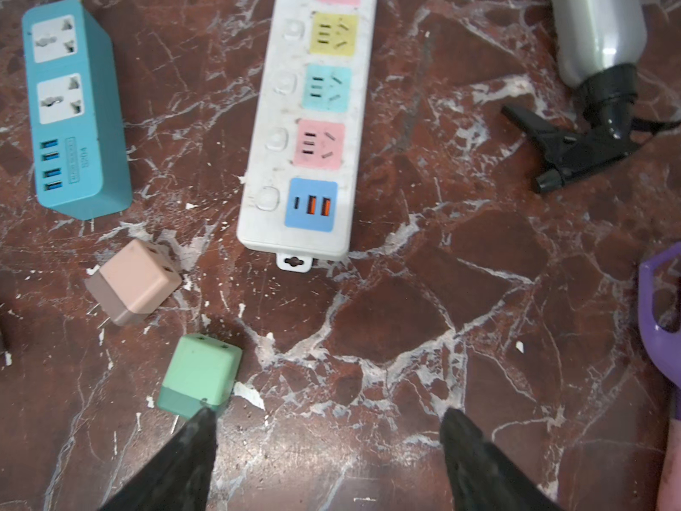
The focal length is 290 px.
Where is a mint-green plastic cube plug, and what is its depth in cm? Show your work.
Pixel: (198, 382)
Edge pixels: (168, 367), (232, 390)
Span in pixels = √((232 - 168)² + (390 - 367)²) = 68 px
Actual span ≈ 4.4 cm
Depth = focal length · actual span / span in pixels = 290 · 4.4 / 68 = 18.8 cm
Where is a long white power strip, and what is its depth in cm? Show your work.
Pixel: (306, 142)
Edge pixels: (254, 125), (360, 139)
Span in pixels = √((360 - 254)² + (139 - 125)²) = 107 px
Actual span ≈ 7.8 cm
Depth = focal length · actual span / span in pixels = 290 · 7.8 / 107 = 21.1 cm
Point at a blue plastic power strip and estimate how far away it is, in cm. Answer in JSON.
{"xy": [81, 167], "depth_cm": 21.0}
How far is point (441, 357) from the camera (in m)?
0.213
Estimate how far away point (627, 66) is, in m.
0.201
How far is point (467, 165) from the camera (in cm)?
23.4
